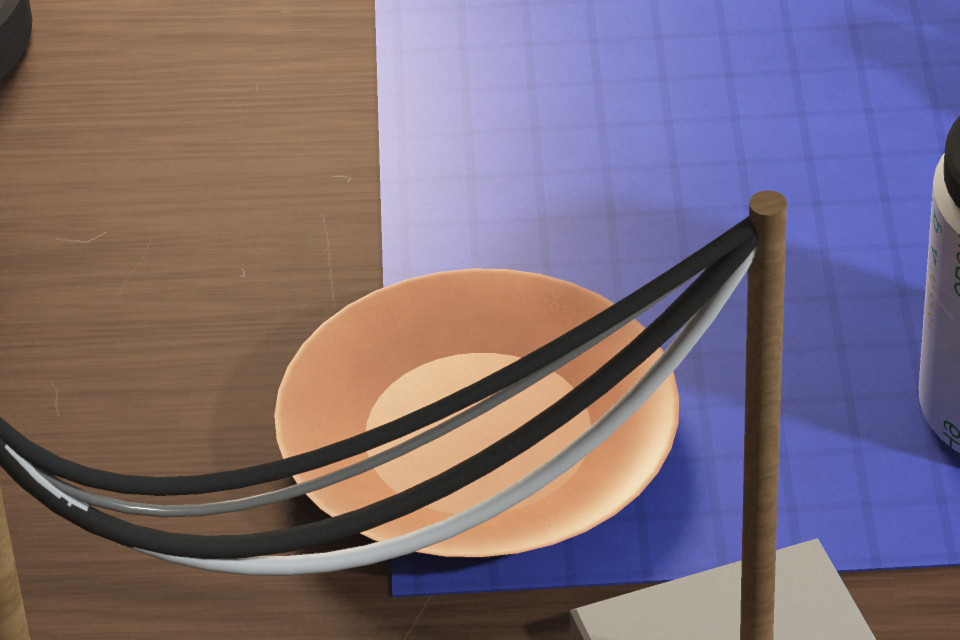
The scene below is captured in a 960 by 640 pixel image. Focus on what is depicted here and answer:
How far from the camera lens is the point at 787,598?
51.85 inches

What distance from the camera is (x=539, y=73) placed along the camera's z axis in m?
1.57

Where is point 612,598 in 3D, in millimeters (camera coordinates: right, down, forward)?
(51, 107, 1320)

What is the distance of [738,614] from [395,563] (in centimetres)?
14.0

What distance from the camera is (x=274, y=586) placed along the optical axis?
4.440 feet

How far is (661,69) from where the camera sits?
156.9 cm

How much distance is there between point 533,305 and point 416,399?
0.217 feet

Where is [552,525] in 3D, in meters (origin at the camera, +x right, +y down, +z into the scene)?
(0.028, 0.080, 1.349)

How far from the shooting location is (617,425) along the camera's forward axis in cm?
116.1

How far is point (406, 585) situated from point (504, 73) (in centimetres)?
31.2

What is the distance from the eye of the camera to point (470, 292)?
144.6cm

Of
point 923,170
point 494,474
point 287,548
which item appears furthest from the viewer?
point 923,170

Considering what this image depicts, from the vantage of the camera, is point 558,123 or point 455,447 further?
point 558,123

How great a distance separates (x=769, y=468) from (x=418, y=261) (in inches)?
12.64

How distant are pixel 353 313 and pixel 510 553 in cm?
15.2

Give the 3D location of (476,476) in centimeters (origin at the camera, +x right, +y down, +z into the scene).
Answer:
(-0.1, 5.2, 115.4)

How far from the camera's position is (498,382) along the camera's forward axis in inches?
44.47

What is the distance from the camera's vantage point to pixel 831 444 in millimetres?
1395

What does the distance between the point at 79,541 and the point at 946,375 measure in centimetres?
35.0

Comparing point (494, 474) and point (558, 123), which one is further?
point (558, 123)

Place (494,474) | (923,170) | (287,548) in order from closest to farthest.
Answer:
(287,548), (494,474), (923,170)

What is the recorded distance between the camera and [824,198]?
4.928ft

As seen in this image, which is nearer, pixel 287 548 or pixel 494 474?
pixel 287 548
